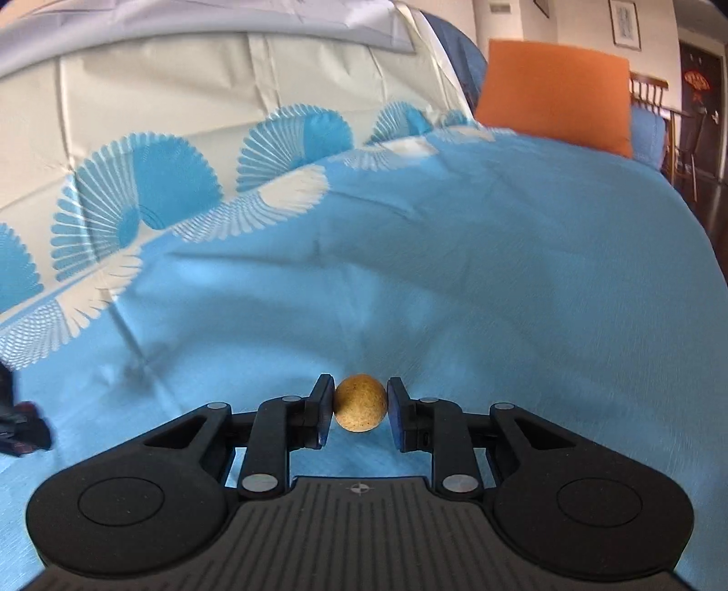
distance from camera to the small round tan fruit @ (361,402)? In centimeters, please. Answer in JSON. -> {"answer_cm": 12.2}
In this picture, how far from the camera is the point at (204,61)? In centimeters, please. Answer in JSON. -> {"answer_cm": 38.4}
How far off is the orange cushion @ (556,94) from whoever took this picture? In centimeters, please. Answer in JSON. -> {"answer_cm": 78.9}
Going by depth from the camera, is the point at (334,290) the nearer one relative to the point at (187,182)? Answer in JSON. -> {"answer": true}
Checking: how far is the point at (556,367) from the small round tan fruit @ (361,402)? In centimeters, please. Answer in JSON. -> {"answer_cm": 11.7}
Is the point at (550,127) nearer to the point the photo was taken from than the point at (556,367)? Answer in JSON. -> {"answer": false}
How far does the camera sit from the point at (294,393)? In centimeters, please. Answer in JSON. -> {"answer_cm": 17.6}
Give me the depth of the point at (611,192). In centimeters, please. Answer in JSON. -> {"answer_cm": 41.7}
